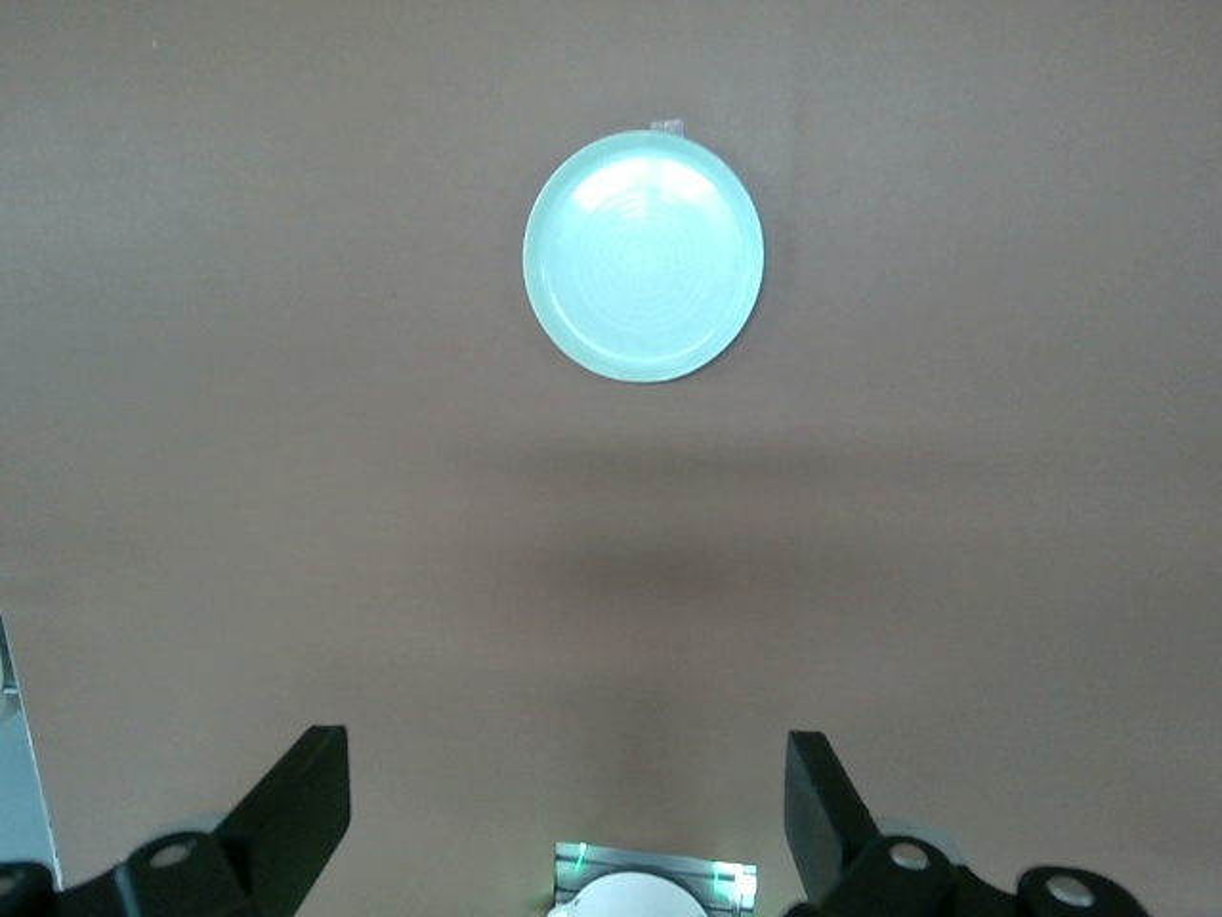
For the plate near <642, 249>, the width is 0.19m.
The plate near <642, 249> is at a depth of 0.58m.
